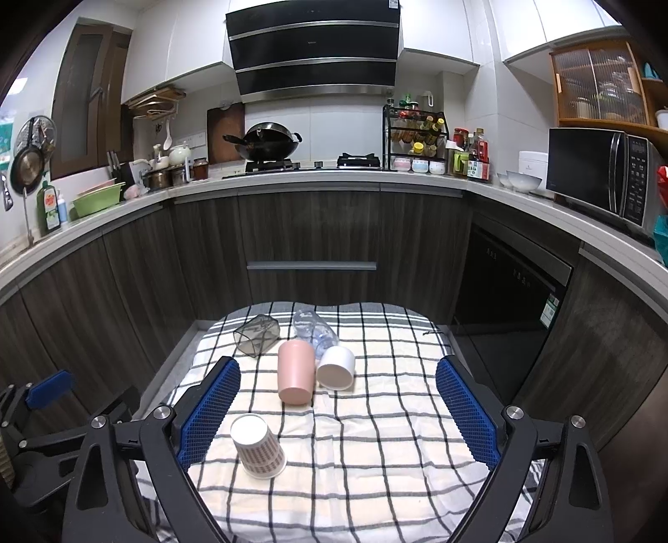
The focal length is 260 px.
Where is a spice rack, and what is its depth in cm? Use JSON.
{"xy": [390, 114], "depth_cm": 111.9}
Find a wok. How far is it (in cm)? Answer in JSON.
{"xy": [267, 142], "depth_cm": 101.4}
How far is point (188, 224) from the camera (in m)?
1.038
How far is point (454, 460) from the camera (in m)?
0.300
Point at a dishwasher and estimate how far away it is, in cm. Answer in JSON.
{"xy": [513, 283], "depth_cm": 66.8}
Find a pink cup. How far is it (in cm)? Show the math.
Location: (295, 353)
Endpoints: (277, 372), (315, 372)
Span in the image = 315 - 277 = 38 px
Actual span: about 6.5 cm
Distance = focal length * actual span / span in the image = 260 * 6.5 / 38 = 44.5 cm
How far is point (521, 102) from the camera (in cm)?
73.1
